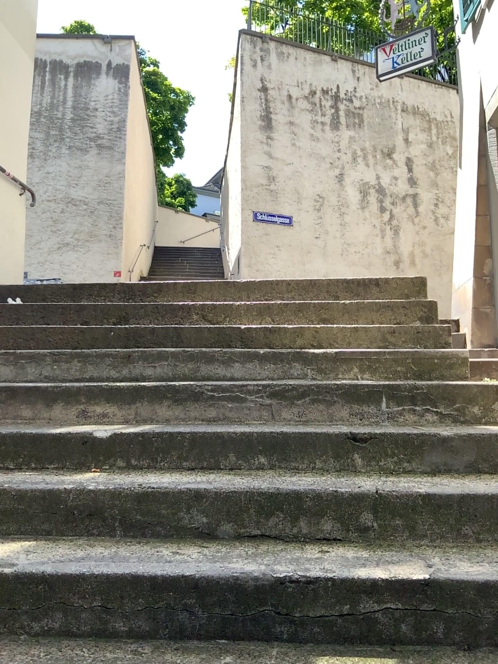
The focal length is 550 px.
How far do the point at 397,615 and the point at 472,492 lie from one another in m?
0.52

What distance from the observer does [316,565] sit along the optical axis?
1456 millimetres

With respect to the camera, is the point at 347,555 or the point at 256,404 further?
the point at 256,404

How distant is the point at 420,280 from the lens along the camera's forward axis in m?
3.38

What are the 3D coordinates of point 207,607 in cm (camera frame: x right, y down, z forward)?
(-11, 70, 141)

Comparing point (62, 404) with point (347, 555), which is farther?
point (62, 404)

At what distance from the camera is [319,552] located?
61.6 inches

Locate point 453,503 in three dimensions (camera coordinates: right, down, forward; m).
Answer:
(0.64, 0.54, 1.74)

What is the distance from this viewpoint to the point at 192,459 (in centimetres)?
202

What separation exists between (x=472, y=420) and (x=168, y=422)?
1194 mm

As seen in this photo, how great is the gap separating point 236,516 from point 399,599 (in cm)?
55

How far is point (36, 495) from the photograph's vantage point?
180cm

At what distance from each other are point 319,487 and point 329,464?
0.51ft

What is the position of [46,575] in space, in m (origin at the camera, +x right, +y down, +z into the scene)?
(-0.53, 0.64, 1.44)

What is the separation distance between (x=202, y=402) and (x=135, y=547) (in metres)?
0.83

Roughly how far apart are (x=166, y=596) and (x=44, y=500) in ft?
1.97

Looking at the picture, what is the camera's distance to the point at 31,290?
12.1 ft

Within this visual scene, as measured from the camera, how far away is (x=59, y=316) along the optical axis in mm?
3408

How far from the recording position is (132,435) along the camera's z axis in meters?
2.13

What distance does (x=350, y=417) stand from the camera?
7.23 feet
